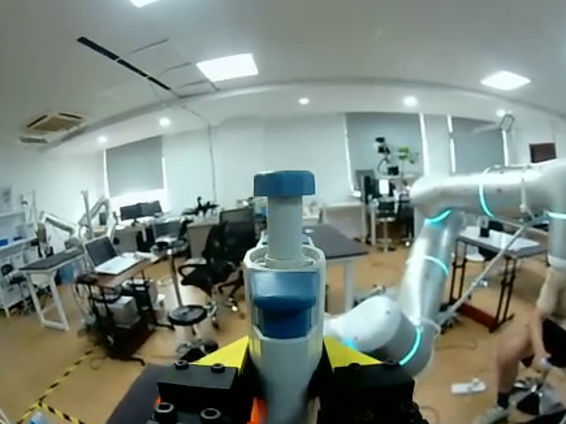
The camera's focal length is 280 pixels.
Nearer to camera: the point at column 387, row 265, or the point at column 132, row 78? the point at column 132, row 78
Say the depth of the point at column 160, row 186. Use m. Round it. about 5.3 meters
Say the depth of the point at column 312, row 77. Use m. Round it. about 3.4 meters
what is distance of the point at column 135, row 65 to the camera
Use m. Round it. about 2.2 meters
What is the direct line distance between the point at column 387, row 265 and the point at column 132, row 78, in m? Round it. about 4.1 meters
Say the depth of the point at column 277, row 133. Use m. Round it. about 5.2 meters
